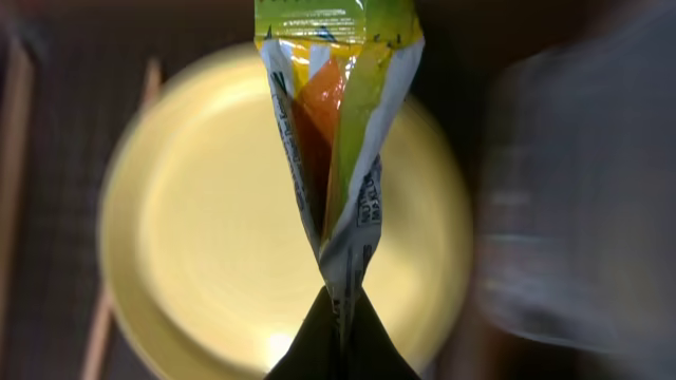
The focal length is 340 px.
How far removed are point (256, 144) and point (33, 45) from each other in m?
0.177

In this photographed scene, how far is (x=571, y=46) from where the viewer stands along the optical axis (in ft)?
0.578

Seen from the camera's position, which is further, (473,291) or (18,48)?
(18,48)

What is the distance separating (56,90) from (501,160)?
0.281 m

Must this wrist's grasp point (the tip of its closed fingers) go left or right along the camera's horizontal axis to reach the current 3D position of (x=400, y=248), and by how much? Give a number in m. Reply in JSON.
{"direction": "right", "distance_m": 0.035}

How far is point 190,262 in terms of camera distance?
20.2 centimetres

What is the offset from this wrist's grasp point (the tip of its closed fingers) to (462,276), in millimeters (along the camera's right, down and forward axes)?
(66, 10, 82)

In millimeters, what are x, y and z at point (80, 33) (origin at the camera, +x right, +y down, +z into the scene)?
(-169, -103, 225)

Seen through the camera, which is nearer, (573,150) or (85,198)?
(573,150)

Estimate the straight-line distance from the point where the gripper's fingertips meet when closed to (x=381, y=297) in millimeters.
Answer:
93

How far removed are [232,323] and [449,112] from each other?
0.556 ft

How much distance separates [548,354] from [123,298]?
0.230 m

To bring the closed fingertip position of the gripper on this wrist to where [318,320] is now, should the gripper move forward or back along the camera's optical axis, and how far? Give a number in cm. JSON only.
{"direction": "back", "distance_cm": 2.1}

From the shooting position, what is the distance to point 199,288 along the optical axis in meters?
0.201

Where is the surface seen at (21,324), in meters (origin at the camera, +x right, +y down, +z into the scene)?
(-0.203, 0.088, 0.221)

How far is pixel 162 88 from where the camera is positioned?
0.701ft

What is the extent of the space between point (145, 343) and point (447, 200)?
18.3 centimetres

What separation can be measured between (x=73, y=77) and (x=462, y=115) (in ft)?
0.811

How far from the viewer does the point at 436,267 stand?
168 millimetres

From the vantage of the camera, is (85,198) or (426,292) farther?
(85,198)

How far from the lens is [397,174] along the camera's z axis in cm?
17.8

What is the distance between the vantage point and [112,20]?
0.727 feet

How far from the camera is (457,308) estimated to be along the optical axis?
7.01 inches

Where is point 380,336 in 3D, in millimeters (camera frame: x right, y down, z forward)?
(9, 29, 66)

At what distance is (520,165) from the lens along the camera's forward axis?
0.577 feet
